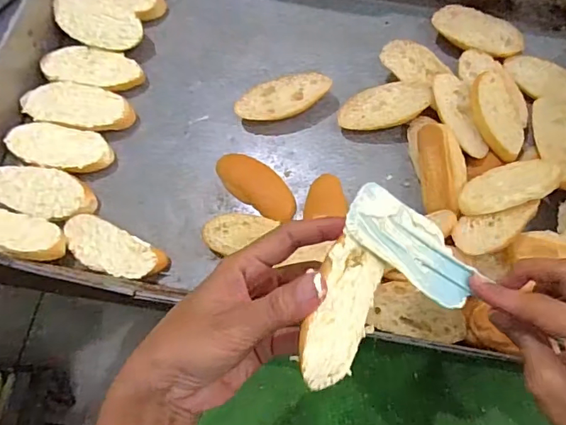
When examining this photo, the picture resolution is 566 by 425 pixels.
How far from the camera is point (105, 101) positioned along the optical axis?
1.657ft

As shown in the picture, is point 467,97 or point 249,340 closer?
point 249,340

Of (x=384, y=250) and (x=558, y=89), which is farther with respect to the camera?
(x=558, y=89)

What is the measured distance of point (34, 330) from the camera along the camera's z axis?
1123mm

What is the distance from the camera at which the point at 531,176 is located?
1.208ft

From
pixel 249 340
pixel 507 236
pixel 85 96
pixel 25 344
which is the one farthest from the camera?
pixel 25 344

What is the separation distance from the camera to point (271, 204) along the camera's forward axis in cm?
45.2

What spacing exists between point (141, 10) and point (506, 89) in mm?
380

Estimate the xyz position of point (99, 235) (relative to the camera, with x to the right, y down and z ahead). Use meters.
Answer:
(-0.157, 0.020, 0.464)

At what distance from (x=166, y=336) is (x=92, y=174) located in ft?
0.903

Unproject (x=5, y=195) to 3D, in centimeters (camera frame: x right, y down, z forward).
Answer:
(-24.5, -1.5, 49.3)

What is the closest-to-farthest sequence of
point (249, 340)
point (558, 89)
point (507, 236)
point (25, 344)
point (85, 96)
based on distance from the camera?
point (249, 340) < point (507, 236) < point (558, 89) < point (85, 96) < point (25, 344)

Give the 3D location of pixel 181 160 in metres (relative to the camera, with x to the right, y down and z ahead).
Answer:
(-0.094, -0.051, 0.496)

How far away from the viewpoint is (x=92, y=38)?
53.5cm

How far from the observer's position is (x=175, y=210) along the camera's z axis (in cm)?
47.9

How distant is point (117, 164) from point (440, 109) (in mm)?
315

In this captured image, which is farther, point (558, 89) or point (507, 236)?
point (558, 89)

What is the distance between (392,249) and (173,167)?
0.289 m

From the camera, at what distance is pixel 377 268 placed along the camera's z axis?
26.6 cm

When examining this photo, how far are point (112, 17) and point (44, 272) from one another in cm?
26.5

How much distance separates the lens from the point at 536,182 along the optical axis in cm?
36.1

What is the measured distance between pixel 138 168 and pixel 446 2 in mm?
357

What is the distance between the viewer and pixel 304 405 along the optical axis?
0.423 m
